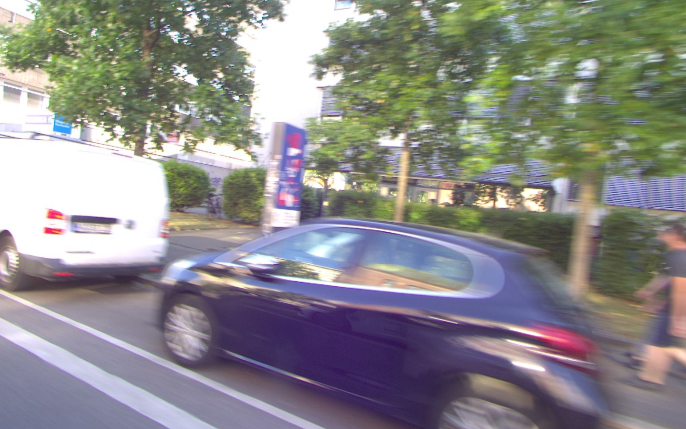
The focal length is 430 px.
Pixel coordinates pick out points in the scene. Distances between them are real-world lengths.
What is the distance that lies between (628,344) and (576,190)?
52.5ft

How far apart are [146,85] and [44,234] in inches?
358

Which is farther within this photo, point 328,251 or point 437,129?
point 437,129

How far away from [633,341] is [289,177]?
22.9ft

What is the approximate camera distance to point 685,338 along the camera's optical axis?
462 centimetres

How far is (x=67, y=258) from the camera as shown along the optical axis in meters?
5.03

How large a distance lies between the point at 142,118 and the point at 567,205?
1796 cm

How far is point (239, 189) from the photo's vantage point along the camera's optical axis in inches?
638

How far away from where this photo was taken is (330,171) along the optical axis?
41.1 ft

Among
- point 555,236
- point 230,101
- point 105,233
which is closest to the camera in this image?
point 105,233

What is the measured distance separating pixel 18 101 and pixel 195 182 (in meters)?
25.1

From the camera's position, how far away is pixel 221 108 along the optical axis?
42.2ft

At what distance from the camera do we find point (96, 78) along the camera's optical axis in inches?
401

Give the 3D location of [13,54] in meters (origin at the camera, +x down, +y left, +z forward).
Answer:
(-4.20, 8.99, 11.22)

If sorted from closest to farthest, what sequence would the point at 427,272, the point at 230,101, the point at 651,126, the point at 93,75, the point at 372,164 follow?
the point at 427,272 → the point at 651,126 → the point at 93,75 → the point at 372,164 → the point at 230,101

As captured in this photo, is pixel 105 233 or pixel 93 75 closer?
pixel 105 233

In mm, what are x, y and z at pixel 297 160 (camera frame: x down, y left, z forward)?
(-1250, 1108, 10274)

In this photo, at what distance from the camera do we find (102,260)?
540 cm

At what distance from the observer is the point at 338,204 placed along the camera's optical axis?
14.6 meters

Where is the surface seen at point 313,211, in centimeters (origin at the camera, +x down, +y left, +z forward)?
(-12, 144, 2061)

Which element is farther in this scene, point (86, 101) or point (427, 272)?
point (86, 101)

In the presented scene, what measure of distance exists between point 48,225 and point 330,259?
3.33m

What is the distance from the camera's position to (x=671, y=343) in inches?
187
